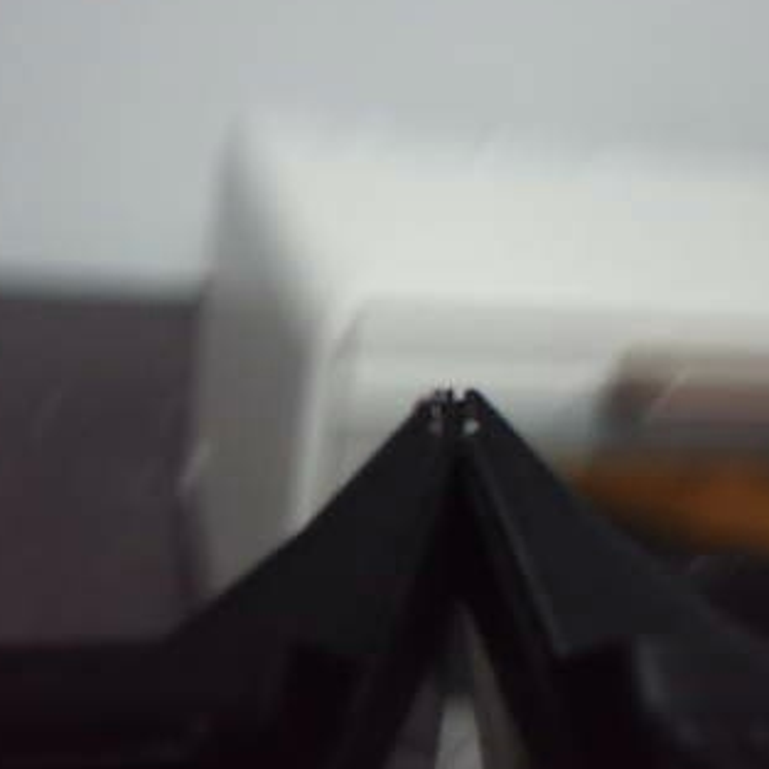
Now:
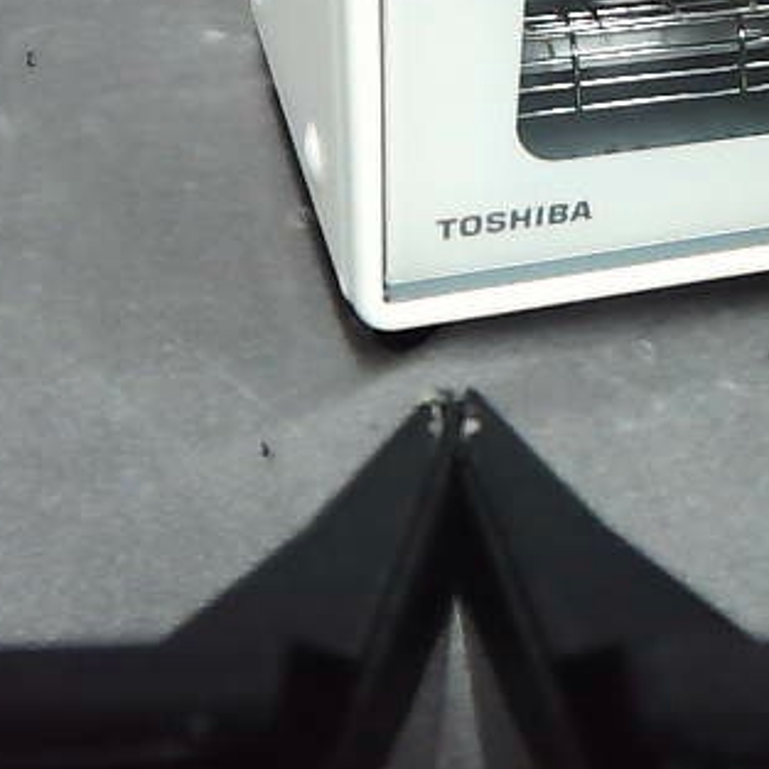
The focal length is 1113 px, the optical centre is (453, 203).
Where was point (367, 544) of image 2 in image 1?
on the gripper
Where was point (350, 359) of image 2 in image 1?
out of view
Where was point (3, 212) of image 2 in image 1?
out of view
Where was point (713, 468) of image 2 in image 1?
out of view
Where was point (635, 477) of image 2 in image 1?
out of view
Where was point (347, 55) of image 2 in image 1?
hidden
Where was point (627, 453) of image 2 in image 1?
out of view
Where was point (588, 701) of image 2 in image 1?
on the gripper
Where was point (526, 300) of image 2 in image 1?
out of view
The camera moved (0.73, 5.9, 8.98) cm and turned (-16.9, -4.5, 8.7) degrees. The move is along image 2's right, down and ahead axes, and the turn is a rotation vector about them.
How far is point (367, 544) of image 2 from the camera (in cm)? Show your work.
Match in image 1: it moves with the camera, so can't triangulate
Estimated depth ≈ 9.2 cm
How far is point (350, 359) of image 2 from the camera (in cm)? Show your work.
Match in image 1: out of view, so can't triangulate
Estimated depth ≈ 31.4 cm
